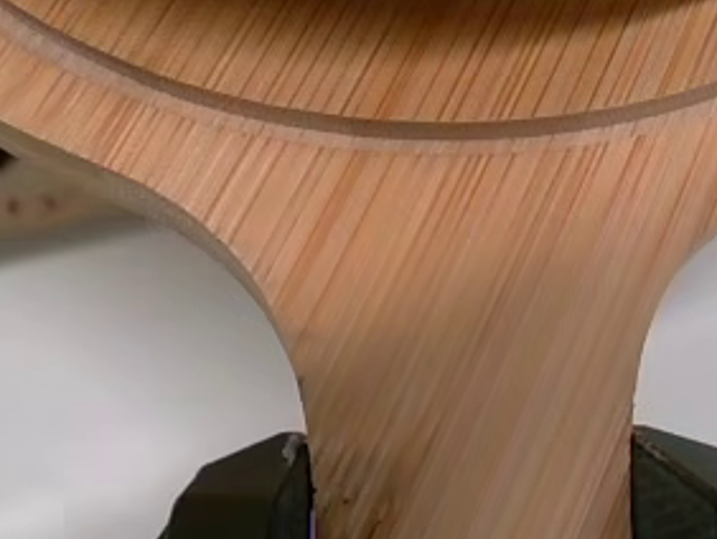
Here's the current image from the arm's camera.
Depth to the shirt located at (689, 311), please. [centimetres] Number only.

no shirt visible

From this vantage point, how far off is the surface at (502, 16)? [centimetres] Number only.

10.7

Work out how far the peel located at (464, 207) is from the camera's viewpoint. [centimetres] Number only.

10.2

